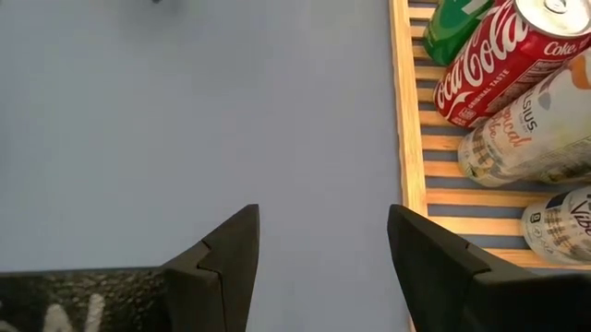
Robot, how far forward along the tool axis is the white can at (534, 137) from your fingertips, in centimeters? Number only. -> 10
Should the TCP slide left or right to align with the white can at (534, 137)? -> right
